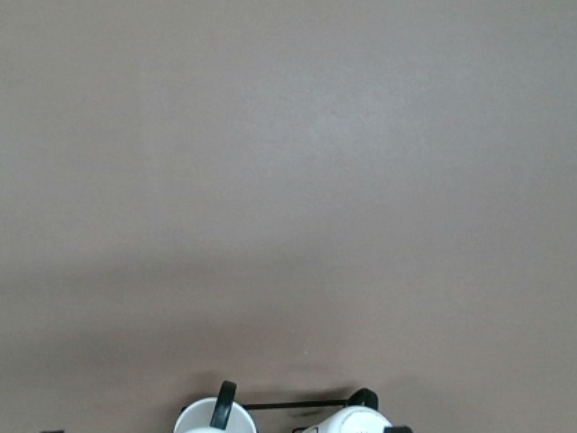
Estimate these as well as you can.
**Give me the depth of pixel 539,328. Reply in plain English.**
Approximately 65.6 cm.

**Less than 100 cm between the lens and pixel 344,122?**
Yes.

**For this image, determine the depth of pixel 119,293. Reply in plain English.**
About 63.3 cm from the camera.

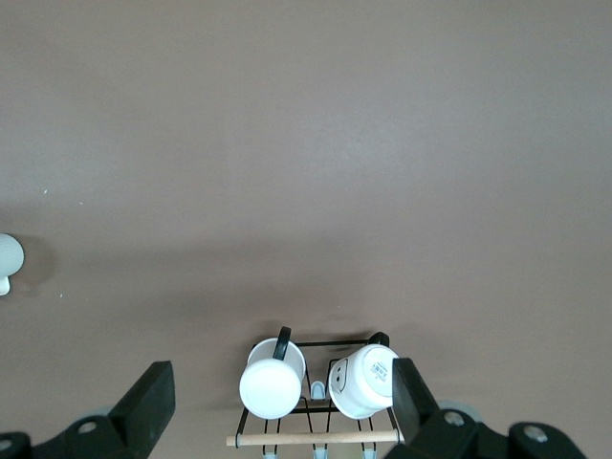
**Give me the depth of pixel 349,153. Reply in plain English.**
Approximately 61.6 cm.

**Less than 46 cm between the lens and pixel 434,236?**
No.

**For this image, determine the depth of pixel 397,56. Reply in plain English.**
About 59.3 cm from the camera.

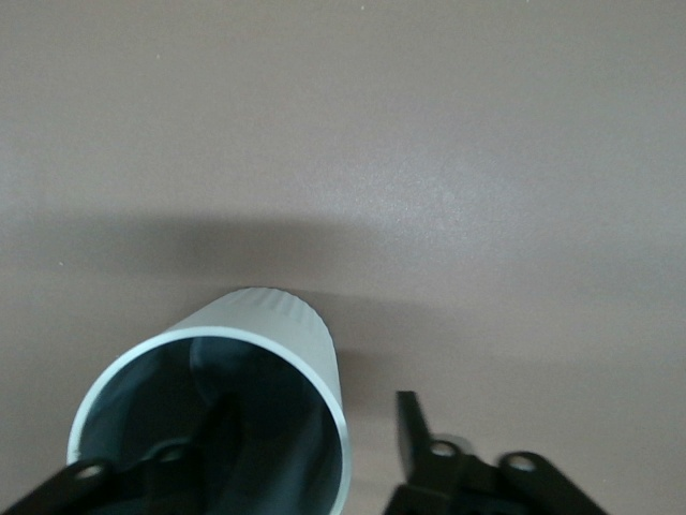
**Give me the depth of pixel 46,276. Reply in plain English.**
Approximately 19.6 cm.

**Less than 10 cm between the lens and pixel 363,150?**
No.

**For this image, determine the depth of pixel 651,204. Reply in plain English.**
About 20.5 cm from the camera.

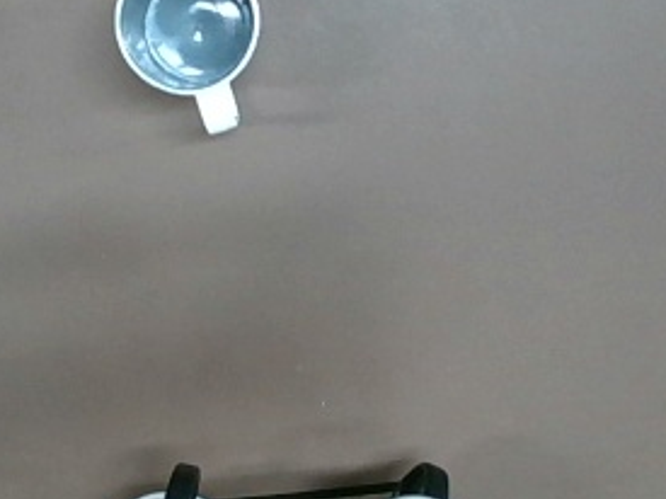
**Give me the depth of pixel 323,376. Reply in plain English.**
Approximately 66.2 cm.

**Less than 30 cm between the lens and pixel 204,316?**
No.

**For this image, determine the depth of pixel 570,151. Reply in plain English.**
About 63.9 cm from the camera.

